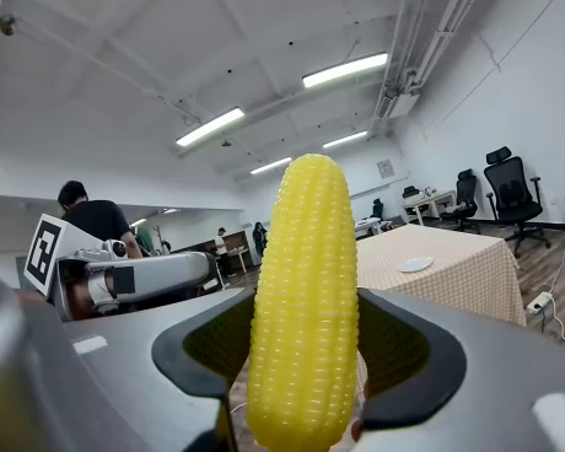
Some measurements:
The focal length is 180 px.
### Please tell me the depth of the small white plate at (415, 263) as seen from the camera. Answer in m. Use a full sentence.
The small white plate at (415, 263) has a depth from the camera of 0.69 metres.

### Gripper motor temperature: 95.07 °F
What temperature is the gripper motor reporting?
The gripper motor is reporting 95.07 °F.

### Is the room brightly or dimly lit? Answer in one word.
Brightly

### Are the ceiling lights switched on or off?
The ceiling lights are switched on.

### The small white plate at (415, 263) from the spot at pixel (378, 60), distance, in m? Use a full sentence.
The straight-line distance between the small white plate at (415, 263) and the spot at pixel (378, 60) is 2.56 metres.

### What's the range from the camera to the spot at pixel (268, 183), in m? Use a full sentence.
The depth at the spot at pixel (268, 183) is 6.03 metres.

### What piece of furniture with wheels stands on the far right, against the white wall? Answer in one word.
Chair

